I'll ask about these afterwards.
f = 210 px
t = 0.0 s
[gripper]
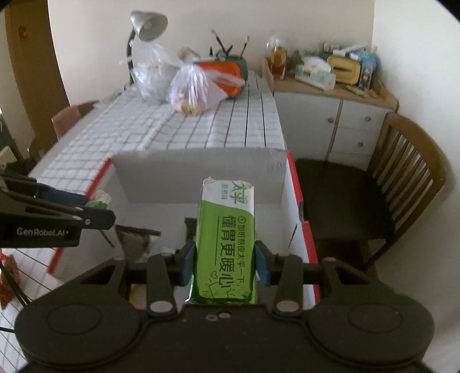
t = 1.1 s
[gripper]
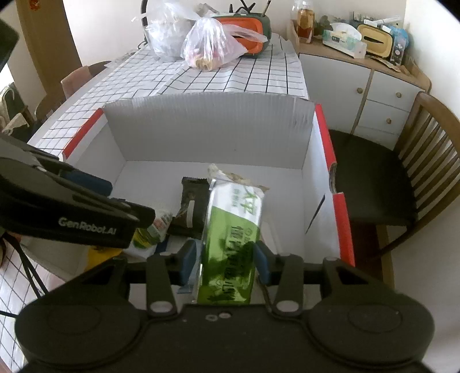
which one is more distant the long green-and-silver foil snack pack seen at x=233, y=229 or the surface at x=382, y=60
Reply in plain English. The surface at x=382, y=60, I'd say.
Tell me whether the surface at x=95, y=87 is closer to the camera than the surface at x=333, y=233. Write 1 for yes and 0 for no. 0
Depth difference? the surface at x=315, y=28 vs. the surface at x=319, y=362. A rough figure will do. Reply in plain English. Around 57 cm deeper.
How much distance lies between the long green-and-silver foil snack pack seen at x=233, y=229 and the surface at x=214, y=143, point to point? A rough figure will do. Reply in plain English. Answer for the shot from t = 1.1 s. Around 15 cm.
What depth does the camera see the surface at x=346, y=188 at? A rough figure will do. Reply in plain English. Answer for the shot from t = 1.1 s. 63 cm, roughly.
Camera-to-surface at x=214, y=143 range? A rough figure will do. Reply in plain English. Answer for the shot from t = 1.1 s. It's about 27 cm away.
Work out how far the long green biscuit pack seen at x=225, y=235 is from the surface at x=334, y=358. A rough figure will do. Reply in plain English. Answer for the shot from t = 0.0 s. Around 10 cm.
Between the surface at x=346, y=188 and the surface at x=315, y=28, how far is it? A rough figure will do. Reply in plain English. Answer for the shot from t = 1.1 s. I get 65 cm.
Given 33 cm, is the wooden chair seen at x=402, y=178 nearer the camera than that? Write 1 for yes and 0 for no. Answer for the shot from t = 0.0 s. 0
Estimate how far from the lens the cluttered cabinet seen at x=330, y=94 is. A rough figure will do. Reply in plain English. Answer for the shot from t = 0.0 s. The depth is 70 cm.
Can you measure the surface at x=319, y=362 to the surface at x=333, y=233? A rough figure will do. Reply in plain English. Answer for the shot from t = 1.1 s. Looks like 11 cm.
